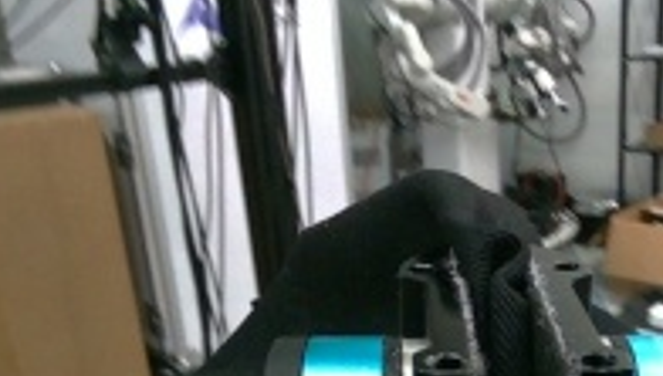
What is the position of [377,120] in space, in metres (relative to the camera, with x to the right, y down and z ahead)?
(0.205, -0.289, 3.242)

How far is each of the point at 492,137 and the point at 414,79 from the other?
0.473 meters

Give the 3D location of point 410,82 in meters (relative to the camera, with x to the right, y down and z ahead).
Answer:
(0.308, -0.395, 2.847)

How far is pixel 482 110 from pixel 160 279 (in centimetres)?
140.2

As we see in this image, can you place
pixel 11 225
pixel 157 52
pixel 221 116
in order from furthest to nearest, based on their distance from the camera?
pixel 11 225, pixel 221 116, pixel 157 52

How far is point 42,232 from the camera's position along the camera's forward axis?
6.386 ft

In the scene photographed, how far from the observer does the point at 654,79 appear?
121.47 inches

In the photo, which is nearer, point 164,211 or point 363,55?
point 164,211

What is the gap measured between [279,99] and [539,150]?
2.314 metres

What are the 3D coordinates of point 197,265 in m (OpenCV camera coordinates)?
(-0.241, 0.144, 1.370)

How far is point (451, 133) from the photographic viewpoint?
3.010 meters

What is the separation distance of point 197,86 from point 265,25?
0.600 ft

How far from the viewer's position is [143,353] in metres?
2.152

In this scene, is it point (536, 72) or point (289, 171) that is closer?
point (289, 171)

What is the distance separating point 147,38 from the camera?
1.348 metres

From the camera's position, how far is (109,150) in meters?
2.112

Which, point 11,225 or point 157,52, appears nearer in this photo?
point 157,52

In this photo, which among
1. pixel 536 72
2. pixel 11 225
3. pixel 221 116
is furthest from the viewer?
pixel 536 72

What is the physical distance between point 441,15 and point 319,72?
2.513ft

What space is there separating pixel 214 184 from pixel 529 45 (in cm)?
198.2

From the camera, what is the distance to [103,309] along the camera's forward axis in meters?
2.062

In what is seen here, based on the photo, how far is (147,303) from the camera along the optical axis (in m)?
2.207

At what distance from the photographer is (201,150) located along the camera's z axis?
1505mm
